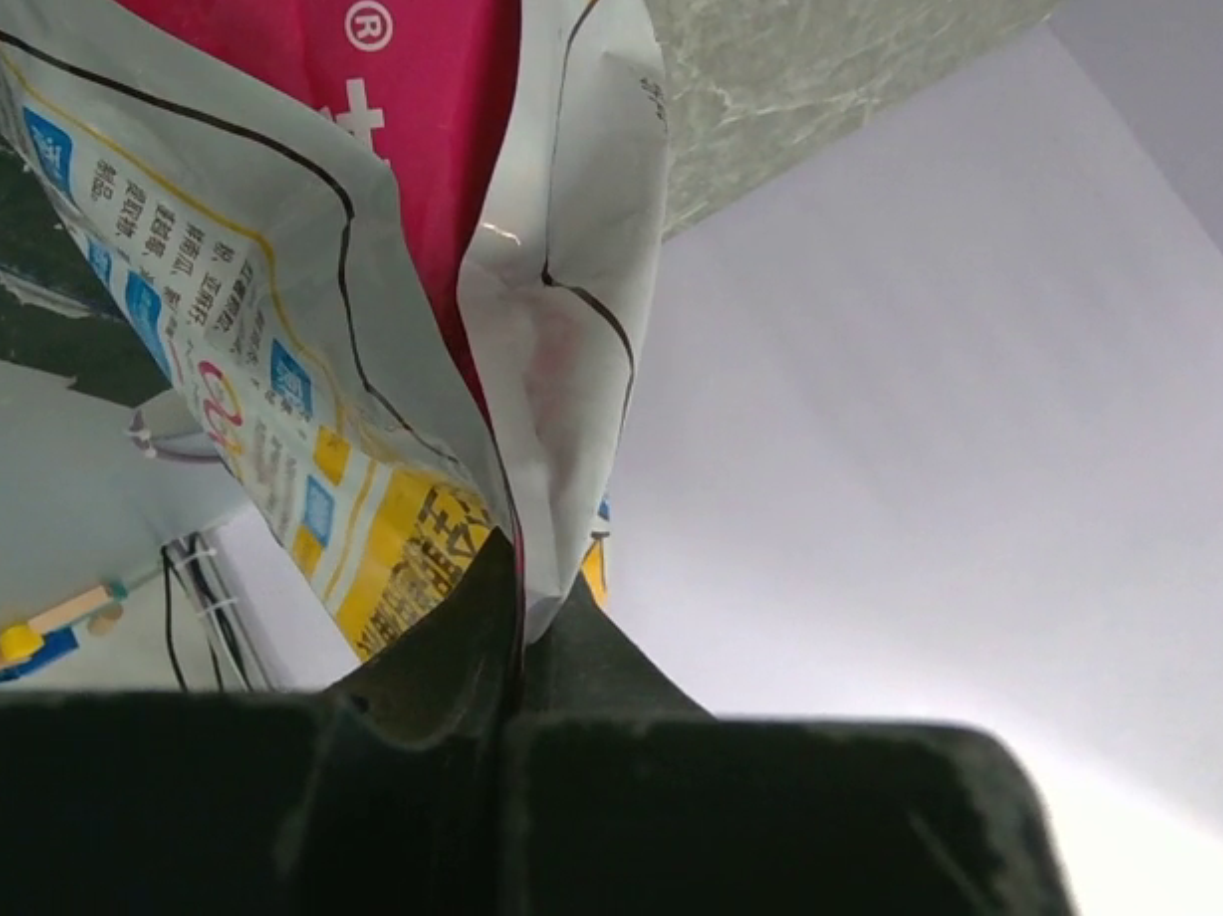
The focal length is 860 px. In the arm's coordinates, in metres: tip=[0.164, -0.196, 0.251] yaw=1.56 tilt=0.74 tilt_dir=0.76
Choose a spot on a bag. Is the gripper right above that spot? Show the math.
Bag: at (249, 170)
Going straight down, the gripper lands: above the image
Offset right in the image ≈ -0.009 m
Offset up in the image ≈ 0.009 m, after correcting for the viewing angle (in raw pixels, the point is below the landing spot)
Image right, in the arm's axes = (cos(yaw), sin(yaw)) = (cos(1.56), sin(1.56)) = (0.011, 1.000)
Image up, in the arm's axes = (-sin(yaw), cos(yaw)) = (-1.000, 0.011)
Move = offset right × image right + offset up × image up = -0.009 × (0.011, 1.000) + 0.009 × (-1.000, 0.011) = (-0.009, -0.009) m
Goal = tip + move = (0.164, -0.196) + (-0.009, -0.009) = (0.155, -0.205) m
Distance to move = √((-0.009)² + (-0.009)²) = 0.013 m
Lined up (within 0.02 m)? 0.013 < 0.02, so yes
